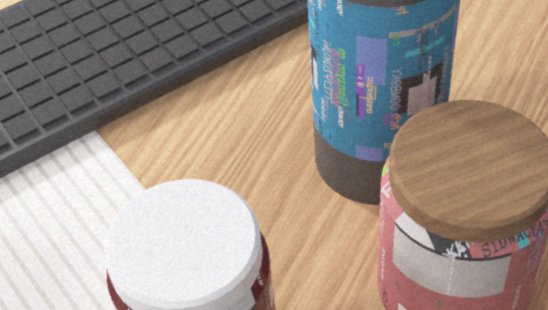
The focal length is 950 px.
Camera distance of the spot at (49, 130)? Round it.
Approx. 58 centimeters.

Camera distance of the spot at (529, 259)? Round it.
Approx. 43 centimeters.

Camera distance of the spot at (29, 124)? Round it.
Approx. 58 centimeters.

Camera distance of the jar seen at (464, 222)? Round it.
Approx. 40 centimeters.

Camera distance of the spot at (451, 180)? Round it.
Approx. 42 centimeters.

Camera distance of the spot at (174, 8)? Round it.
Approx. 64 centimeters.

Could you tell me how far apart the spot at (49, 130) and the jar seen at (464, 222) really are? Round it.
Approx. 28 centimeters.

